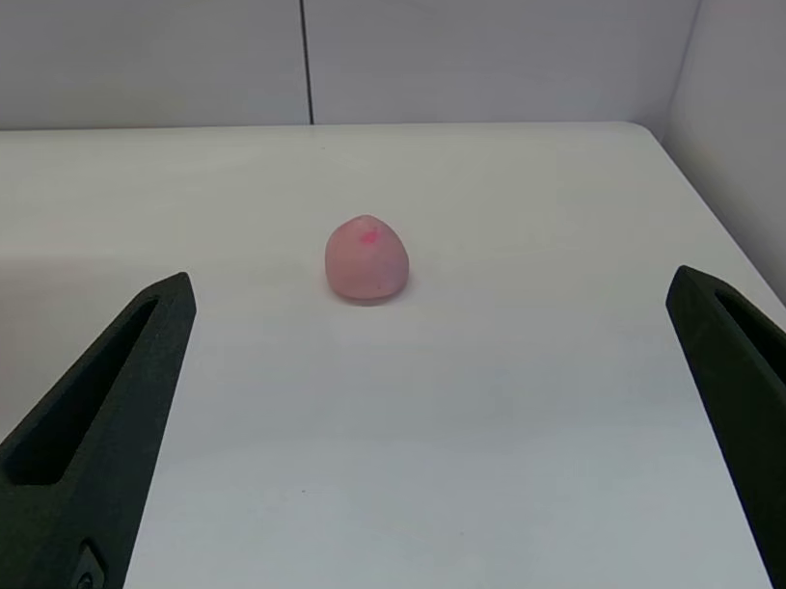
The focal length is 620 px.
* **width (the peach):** 2 inches.
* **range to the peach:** 16 inches.
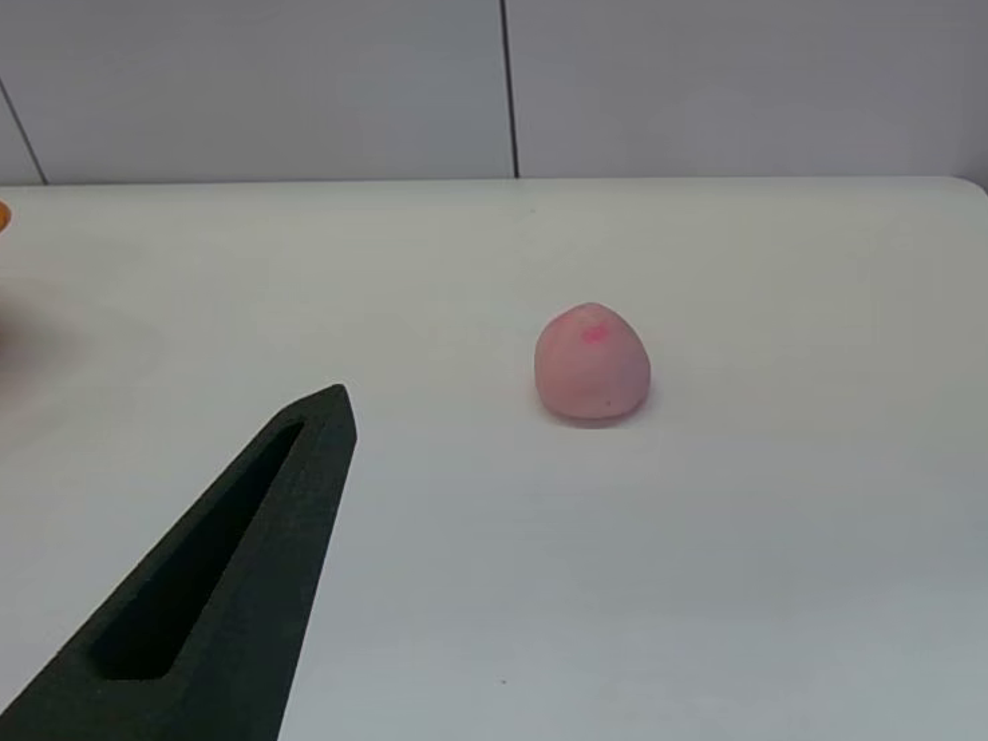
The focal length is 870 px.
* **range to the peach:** 16 inches.
